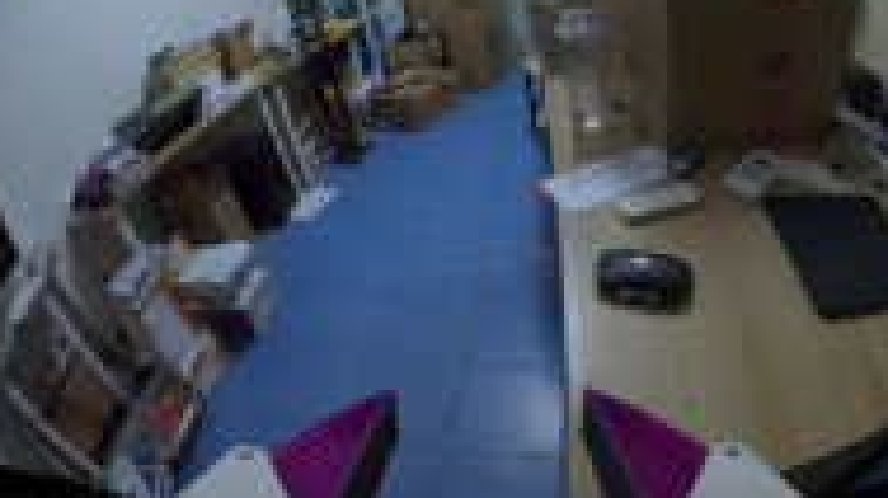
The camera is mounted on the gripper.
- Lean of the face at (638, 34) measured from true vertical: 2°
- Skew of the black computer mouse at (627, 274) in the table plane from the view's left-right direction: 22°
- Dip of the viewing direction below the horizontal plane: 38°
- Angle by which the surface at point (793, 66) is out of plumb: 1°
